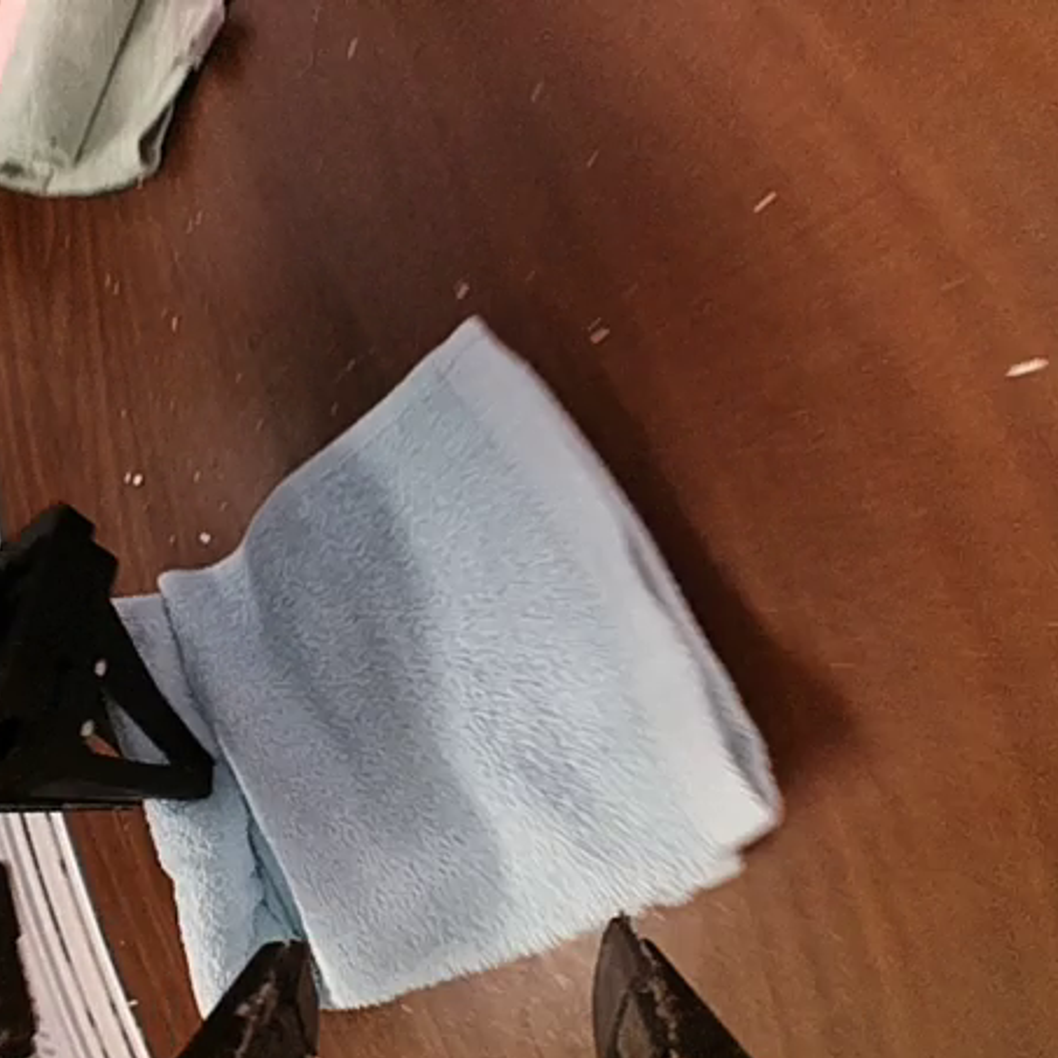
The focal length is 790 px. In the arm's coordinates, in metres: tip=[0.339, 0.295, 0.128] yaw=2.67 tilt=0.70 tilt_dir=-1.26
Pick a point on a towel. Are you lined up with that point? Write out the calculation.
Towel: pixel (456, 678)
Going straight down, the gripper lands at: (673, 799)
Error right in the image ≈ -0.061 m
Error up in the image ≈ 0.029 m
Image right, in the arm's axes = (cos(yaw), sin(yaw)) = (cos(2.67), sin(2.67)) = (-0.891, 0.454)
Image up, in the arm's axes = (-sin(yaw), cos(yaw)) = (-0.454, -0.891)
Move = error right × image right + error up × image up = -0.061 × (-0.891, 0.454) + 0.029 × (-0.454, -0.891) = (0.041, -0.054) m
New position = tip + move = (0.339, 0.295) + (0.041, -0.054) = (0.380, 0.241) m
Distance to move = √(0.041² + (-0.054)²) = 0.068 m
Lined up (within 0.02 m)? 0.068 ≥ 0.02, so no
